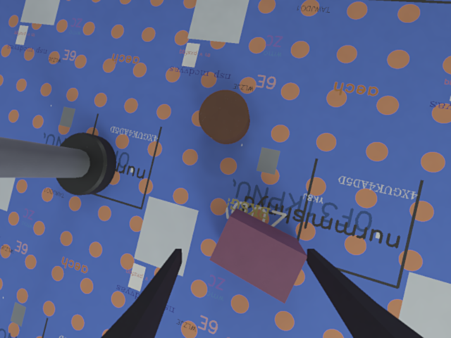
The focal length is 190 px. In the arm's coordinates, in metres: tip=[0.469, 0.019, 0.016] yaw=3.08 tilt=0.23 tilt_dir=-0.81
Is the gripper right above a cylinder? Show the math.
Cylinder: at (225, 116)
Where the gripper would land: (248, 231)
Error right in the image: about -0.028 m
Error up in the image: about 0.125 m
Image right, in the arm's axes = (cos(yaw), sin(yaw)) = (cos(3.08), sin(3.08)) = (-0.998, 0.062)
Image up, in the arm's axes = (-sin(yaw), cos(yaw)) = (-0.062, -0.998)
Move = error right * image right + error up * image up = -0.028 * (-0.998, 0.062) + 0.125 * (-0.062, -0.998) = (0.020, -0.126) m
Goal = tip + move = (0.469, 0.019) + (0.020, -0.126) = (0.489, -0.107) m
Distance to move = sqrt(0.020^2 + (-0.126)^2) = 0.128 m
Lined up (within 0.02 m)? 0.128 >= 0.02, so no
